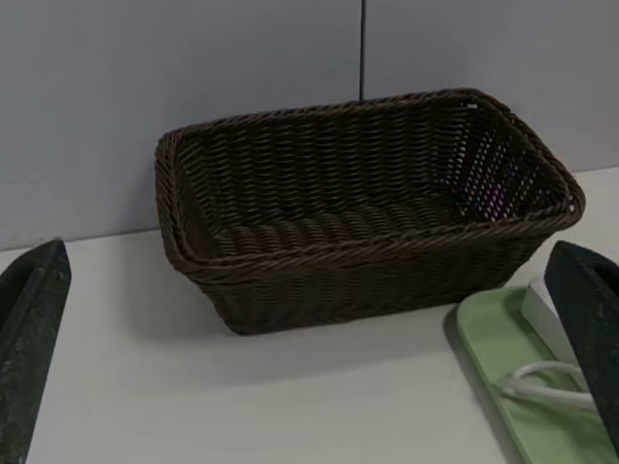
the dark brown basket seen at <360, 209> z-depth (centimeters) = 60.4
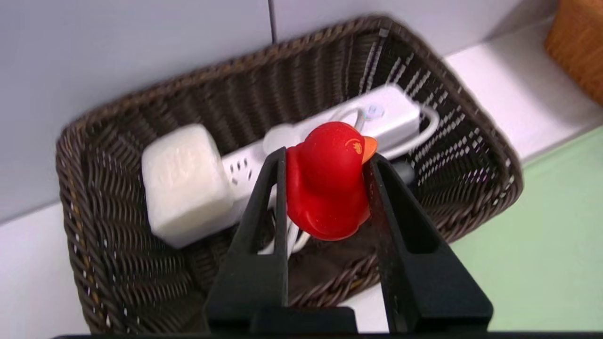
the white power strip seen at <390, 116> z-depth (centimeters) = 24.7
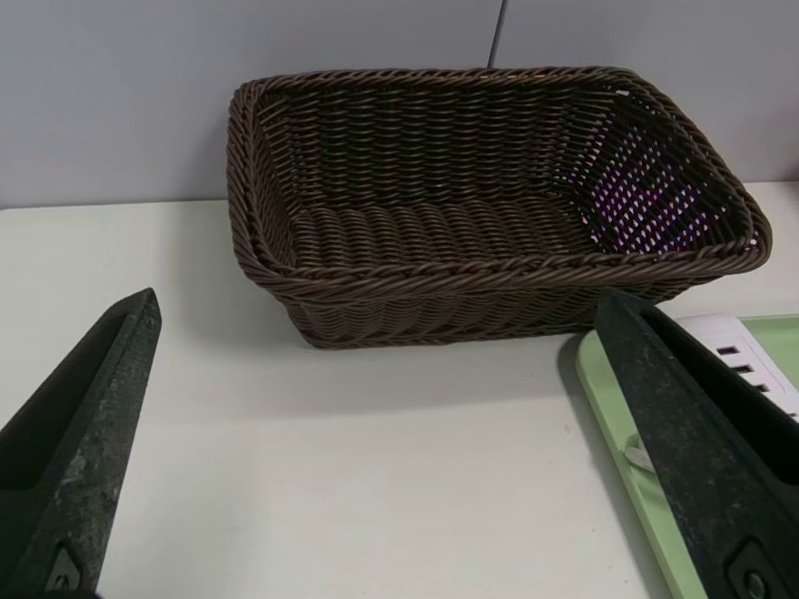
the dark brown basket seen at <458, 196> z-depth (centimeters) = 47.0
